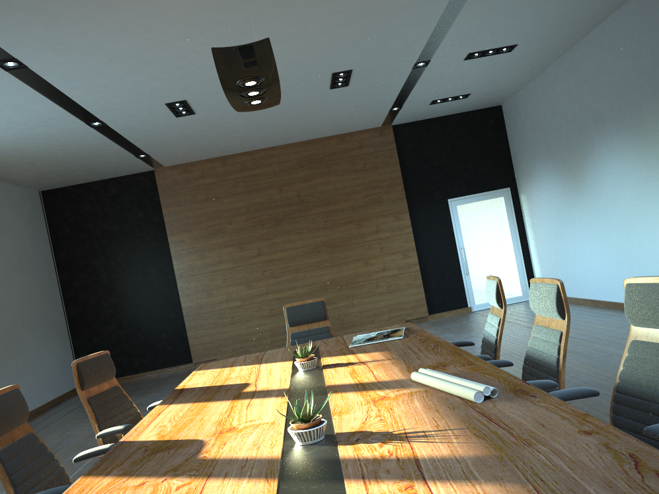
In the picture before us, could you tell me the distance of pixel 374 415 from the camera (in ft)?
7.44

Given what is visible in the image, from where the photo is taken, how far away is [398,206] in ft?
35.7

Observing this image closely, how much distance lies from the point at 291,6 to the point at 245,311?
6.44 m

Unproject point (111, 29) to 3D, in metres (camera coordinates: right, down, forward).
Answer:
(-1.84, -1.84, 5.04)

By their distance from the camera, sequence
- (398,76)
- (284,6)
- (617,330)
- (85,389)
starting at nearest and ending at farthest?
1. (85,389)
2. (284,6)
3. (617,330)
4. (398,76)

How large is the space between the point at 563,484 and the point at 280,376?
2.34 metres

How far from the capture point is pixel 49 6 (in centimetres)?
448

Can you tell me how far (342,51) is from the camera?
6.67m

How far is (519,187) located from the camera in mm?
11007

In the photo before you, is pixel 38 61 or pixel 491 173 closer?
pixel 38 61

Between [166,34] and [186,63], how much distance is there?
763 millimetres

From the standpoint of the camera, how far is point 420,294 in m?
10.8

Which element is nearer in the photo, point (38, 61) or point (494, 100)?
point (38, 61)

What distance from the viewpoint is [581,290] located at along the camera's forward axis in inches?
363

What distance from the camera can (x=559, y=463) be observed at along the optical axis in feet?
4.86

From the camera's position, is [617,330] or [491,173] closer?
[617,330]

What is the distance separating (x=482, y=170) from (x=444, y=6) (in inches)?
216

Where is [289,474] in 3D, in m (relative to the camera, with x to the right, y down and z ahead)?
(-0.12, 0.71, 1.80)

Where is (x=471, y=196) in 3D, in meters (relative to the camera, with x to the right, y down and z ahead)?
(2.67, -0.94, 11.03)

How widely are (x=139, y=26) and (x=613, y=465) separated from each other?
4.98m

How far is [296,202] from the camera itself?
10.8 m

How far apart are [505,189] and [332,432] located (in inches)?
380

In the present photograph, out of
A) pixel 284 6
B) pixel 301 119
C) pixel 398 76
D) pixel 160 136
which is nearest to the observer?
pixel 284 6
